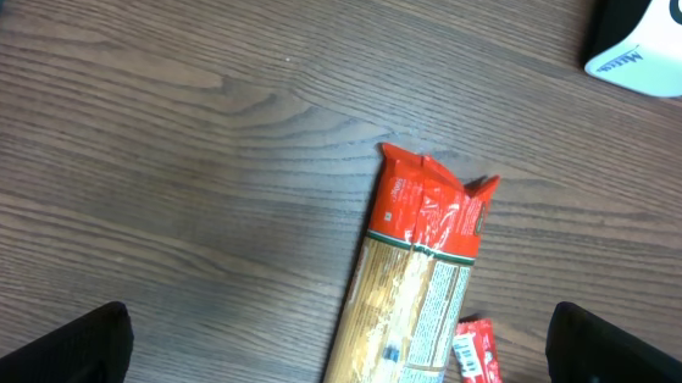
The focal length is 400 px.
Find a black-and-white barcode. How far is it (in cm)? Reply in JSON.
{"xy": [463, 344], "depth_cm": 31.0}
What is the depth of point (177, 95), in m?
0.285
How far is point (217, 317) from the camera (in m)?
0.291
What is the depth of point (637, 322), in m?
0.339
